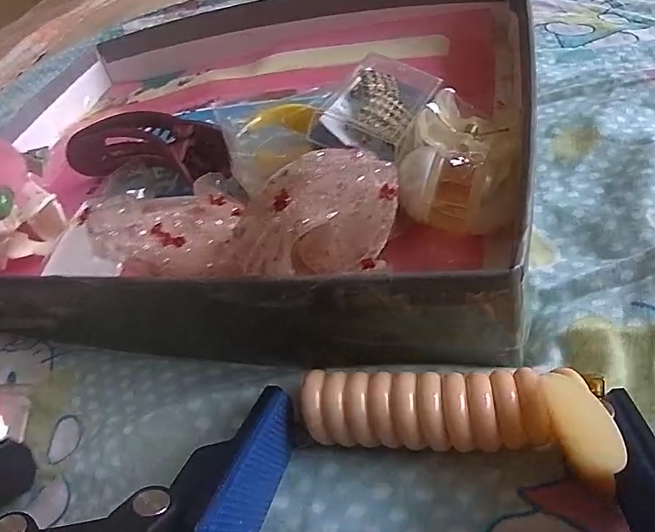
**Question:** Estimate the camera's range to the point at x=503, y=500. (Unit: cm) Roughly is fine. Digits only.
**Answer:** 10

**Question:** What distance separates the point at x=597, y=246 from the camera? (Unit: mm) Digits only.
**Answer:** 144

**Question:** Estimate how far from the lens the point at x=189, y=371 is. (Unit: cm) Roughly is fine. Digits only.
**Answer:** 15

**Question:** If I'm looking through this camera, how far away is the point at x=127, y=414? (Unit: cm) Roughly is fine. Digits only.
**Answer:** 15

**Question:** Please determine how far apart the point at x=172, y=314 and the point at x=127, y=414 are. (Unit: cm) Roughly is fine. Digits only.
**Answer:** 4

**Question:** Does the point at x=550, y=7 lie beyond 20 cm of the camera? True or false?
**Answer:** true

